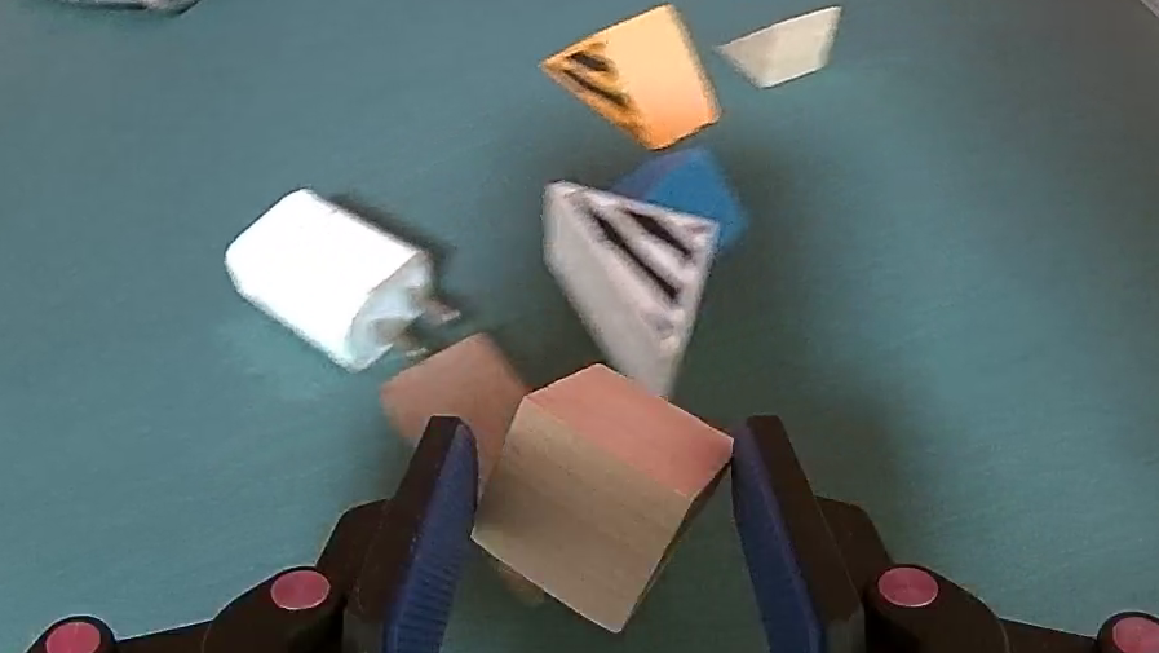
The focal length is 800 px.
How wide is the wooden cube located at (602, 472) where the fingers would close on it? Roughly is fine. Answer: 3 centimetres wide.
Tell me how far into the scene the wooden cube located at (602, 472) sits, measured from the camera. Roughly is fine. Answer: Somewhere near 11 centimetres.
